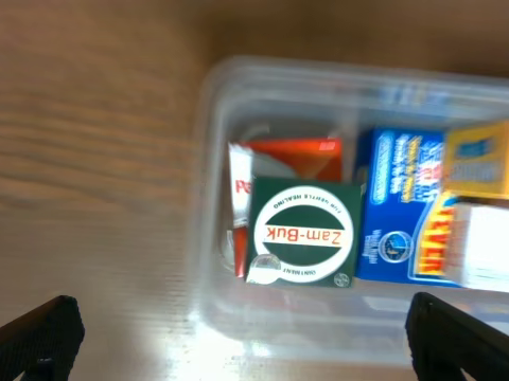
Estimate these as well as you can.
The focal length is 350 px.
Relative to the container at [271, 98], the yellow box at [507, 163] is, in the camera's directions, 12 centimeters to the right, 5 centimeters down and 7 centimeters back.
The side of the image the blue box at [408, 211] must move toward to reach the yellow box at [507, 163] is the right.
If the robot picked up the small green Zam-Buk box at [304, 212], it would carry it to the blue box at [408, 211] by moving it to the right in the frame.
